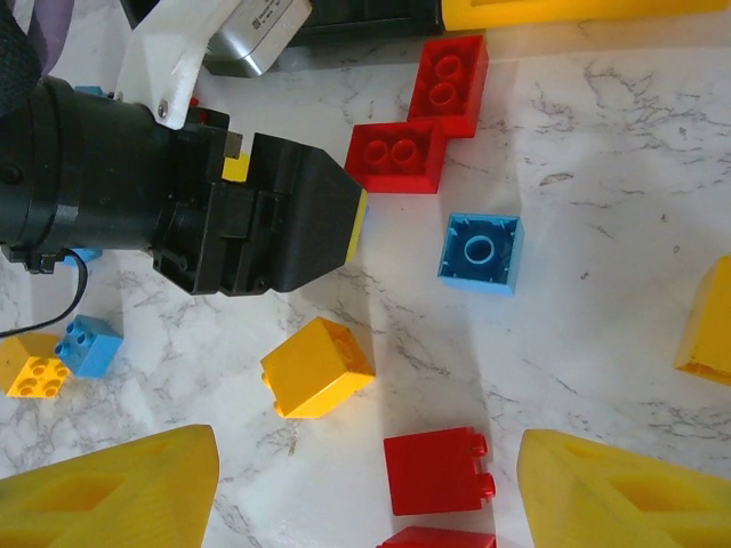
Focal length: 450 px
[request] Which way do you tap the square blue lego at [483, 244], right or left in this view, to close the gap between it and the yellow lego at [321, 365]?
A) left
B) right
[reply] A) left
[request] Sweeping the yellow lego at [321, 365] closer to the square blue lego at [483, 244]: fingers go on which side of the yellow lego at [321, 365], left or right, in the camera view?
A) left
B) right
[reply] A) left
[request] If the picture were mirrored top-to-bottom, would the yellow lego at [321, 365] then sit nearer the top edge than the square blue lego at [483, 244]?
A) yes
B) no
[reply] A) yes
